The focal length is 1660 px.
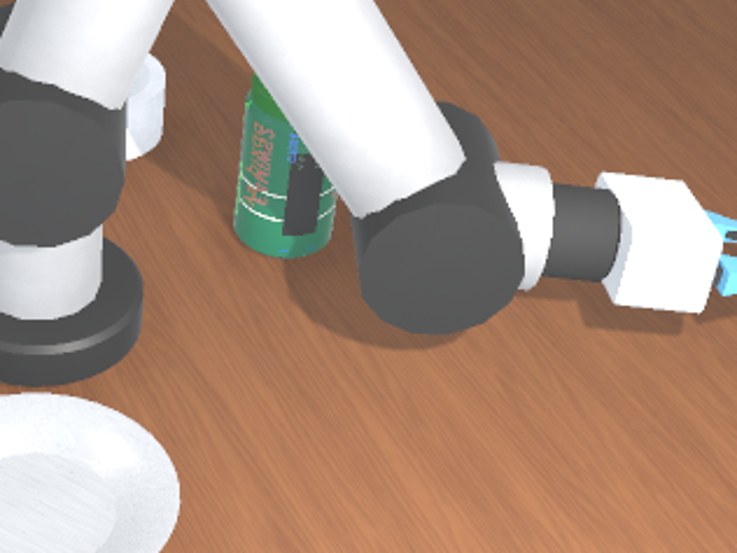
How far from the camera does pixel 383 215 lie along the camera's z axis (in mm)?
1023

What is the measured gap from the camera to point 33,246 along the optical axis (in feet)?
3.251

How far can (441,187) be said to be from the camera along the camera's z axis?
102.0cm

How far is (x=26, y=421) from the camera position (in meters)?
1.008

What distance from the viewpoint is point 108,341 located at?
3.452ft

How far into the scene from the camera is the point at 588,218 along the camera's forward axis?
3.519 ft

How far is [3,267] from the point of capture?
3.368 ft
